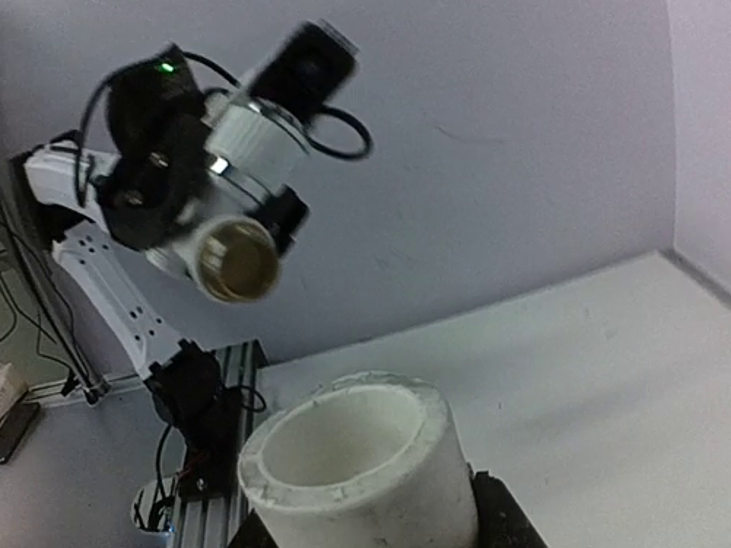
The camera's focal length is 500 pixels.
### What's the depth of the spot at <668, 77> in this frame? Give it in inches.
Somewhere near 26.0 inches.

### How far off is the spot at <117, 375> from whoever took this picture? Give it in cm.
79.2 centimetres, roughly.

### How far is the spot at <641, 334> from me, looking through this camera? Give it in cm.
Roughly 62.3 centimetres.

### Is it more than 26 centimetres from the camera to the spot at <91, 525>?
Yes

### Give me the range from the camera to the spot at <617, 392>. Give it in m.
About 0.552 metres.

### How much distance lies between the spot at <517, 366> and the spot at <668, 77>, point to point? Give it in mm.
Approximately 521 millimetres.

